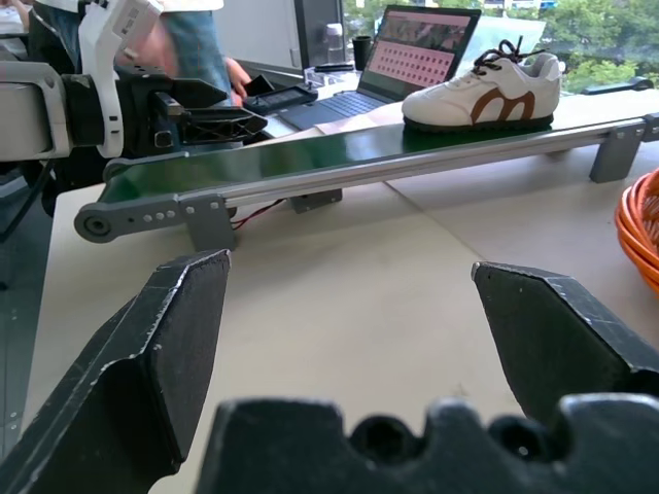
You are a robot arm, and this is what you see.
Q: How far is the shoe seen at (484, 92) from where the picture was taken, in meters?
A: 0.418 m
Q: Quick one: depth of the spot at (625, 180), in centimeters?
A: 44.9 cm
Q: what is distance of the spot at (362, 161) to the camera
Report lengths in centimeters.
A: 39.8 cm
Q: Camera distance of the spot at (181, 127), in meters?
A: 0.334 m
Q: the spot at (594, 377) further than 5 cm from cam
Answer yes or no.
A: Yes
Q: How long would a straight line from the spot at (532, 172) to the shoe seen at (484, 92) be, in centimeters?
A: 12.1 cm
